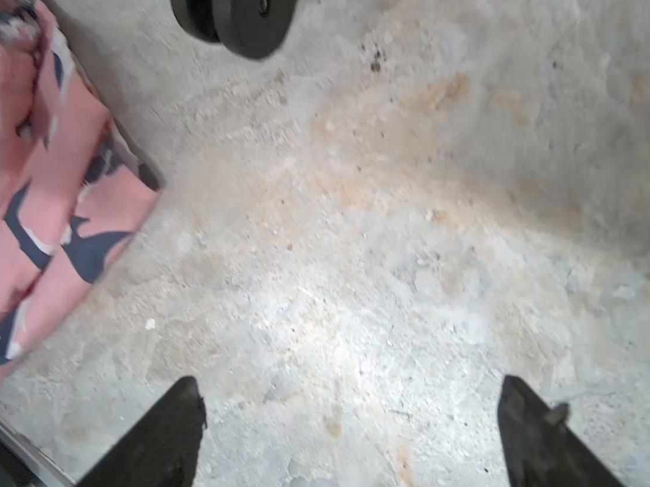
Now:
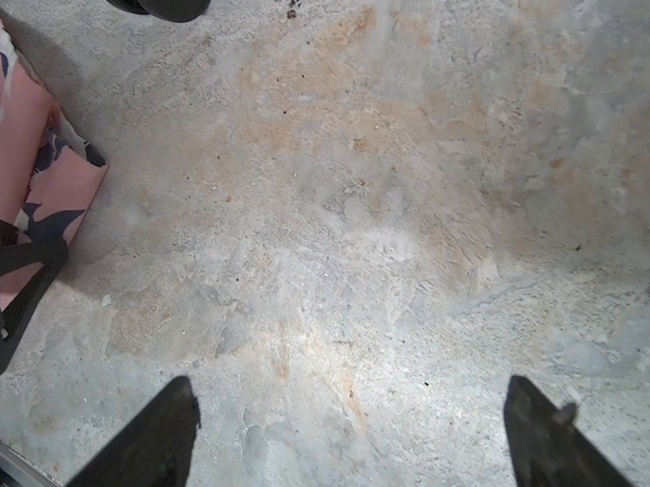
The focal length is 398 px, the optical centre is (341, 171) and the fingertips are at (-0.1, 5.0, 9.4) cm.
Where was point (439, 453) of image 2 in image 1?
out of view
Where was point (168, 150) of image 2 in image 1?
[228, 184]
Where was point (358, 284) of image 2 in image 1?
[422, 358]
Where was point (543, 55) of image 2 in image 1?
out of view
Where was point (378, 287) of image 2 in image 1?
[444, 365]
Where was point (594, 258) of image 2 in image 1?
out of view
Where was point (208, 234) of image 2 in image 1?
[265, 278]
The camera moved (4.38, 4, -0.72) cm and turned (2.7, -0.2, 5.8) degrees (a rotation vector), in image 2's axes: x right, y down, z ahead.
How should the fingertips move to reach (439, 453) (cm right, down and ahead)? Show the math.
Same point in image 1: out of view, so can't triangulate
Depth by eye ≈ 19.0 cm
Right of the camera ≈ 4.8 cm
Down from the camera ≈ 12.5 cm
From the fingertips = (right, down, depth) - fingertips = (4.8, 12.5, 19.0) - (-0.1, 5.0, 9.4) = (4.9, 7.5, 9.6) cm
Between the fingers? no
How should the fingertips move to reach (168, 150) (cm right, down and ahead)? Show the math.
Same point in image 1: (228, 184)
Lens distortion: small
Corrected for the turn = (228, 184) rotated by (-2.7, 0.2, -5.8) degrees = (232, 214)
Shift in x = 232 - 168 = 64 px
Pixels from centre = 232 - 341 = -109 px
Depth = (focal length * move right - pixels from centre * move ahead) / shift = (398 * 4.38 - (-109) * (-0.72)) / 64 = (1743.24 - 78.48) / 64 = 1664.76 / 64 = 26.0 cm
Right of the camera = (x - centre x) * depth / focal length = (168 - 341) * 26.0 / 398 = -11.3 cm
Down from the camera = (y - centre y) * depth / focal length = (150 - 171) * 26.0 / 398 = -1.4 cm
From the fingertips = (right, down, depth) - fingertips = (-11.3, -1.4, 26.0) - (-0.1, 5.0, 9.4) = (-11.2, -6.4, 16.6) cm
Between the fingers? no
